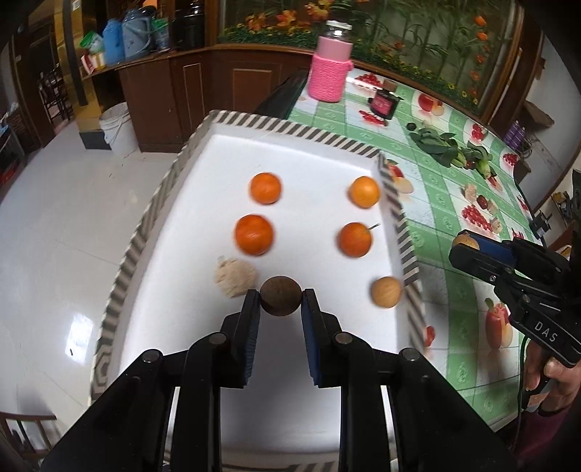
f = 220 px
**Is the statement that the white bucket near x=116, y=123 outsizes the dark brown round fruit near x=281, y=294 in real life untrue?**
no

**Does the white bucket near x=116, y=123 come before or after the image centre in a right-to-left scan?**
after

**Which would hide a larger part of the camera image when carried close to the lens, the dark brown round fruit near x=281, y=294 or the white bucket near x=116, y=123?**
the white bucket

